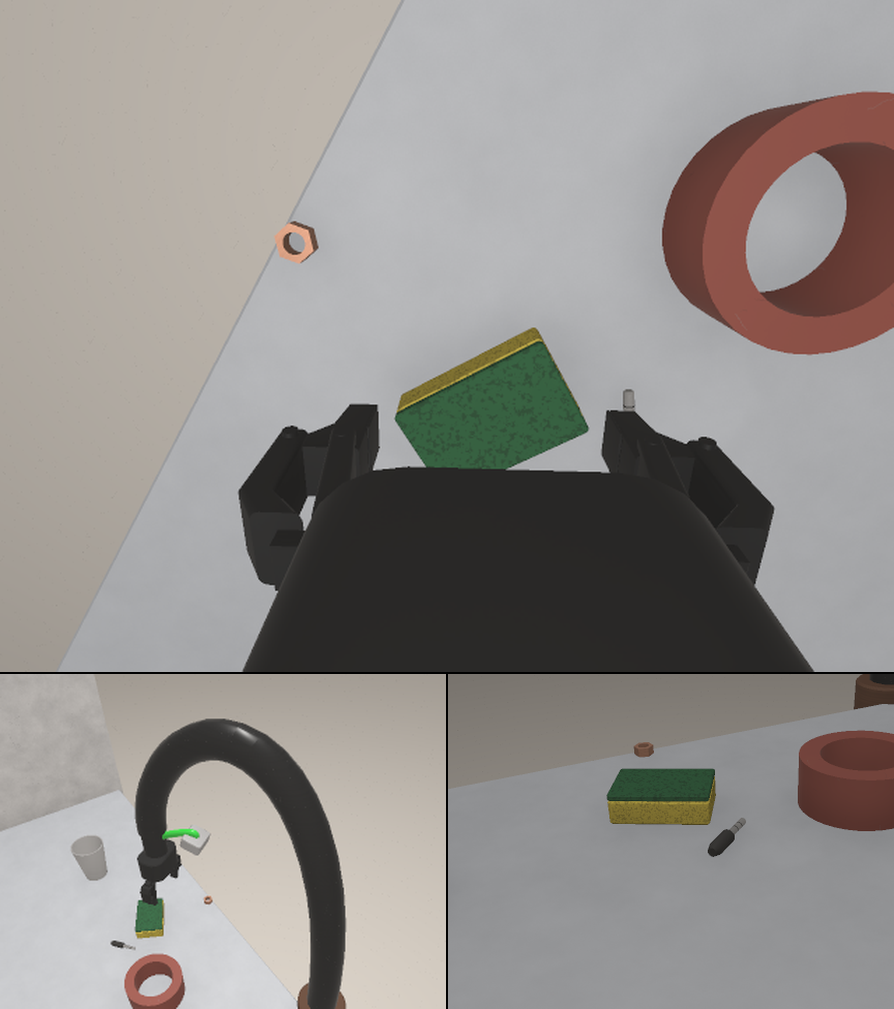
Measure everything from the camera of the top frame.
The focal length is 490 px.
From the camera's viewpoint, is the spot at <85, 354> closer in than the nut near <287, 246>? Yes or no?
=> no
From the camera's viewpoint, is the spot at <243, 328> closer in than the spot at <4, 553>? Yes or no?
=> yes
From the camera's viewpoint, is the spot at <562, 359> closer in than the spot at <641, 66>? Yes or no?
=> no
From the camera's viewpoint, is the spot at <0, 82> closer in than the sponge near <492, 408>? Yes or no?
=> no
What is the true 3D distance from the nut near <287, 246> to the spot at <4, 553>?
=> Close to 150.4 cm.
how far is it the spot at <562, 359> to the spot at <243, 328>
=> 19.1 cm
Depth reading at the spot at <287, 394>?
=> 30.5 cm, roughly.
